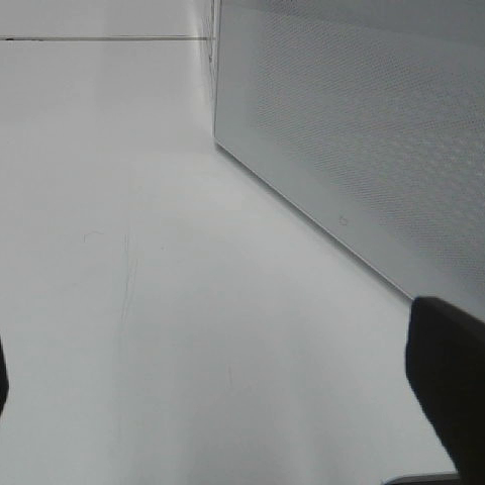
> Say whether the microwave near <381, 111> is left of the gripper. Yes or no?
No.
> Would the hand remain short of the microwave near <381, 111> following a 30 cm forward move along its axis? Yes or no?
No.
